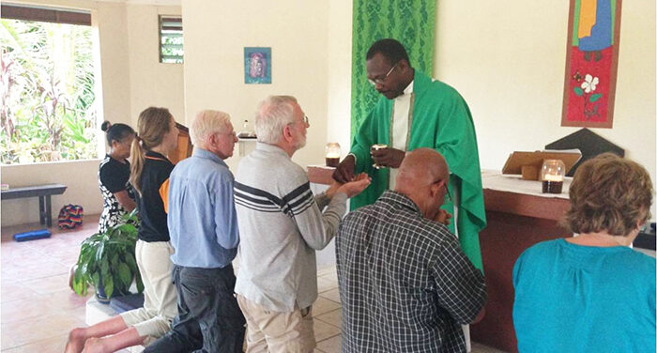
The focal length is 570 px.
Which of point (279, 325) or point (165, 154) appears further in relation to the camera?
point (165, 154)

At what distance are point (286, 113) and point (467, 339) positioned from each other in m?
1.19

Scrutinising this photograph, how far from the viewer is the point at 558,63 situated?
4.89 metres

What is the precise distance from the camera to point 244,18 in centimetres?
661

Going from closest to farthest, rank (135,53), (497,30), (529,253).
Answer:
(529,253) → (497,30) → (135,53)

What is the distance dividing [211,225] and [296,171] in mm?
608

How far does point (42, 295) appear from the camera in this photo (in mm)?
4422

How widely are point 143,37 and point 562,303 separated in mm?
7722

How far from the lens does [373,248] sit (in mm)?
1584

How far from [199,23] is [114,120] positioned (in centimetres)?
231

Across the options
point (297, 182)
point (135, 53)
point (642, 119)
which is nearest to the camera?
point (297, 182)

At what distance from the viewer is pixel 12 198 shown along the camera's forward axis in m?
6.75

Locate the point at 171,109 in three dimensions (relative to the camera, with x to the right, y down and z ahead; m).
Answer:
(-2.24, -0.96, 8.15)

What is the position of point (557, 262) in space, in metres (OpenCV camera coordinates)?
(0.53, 0.20, 1.32)

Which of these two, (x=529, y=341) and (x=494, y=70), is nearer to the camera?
(x=529, y=341)

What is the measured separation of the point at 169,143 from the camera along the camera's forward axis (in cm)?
289

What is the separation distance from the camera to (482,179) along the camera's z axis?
294cm

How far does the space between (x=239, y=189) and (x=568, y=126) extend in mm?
3740

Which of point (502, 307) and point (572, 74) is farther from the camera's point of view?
point (572, 74)

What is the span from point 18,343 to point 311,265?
7.79 ft

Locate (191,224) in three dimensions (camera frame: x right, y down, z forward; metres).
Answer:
(-0.58, 0.20, 2.42)

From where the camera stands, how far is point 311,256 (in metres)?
2.10

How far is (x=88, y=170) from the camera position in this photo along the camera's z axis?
778 cm
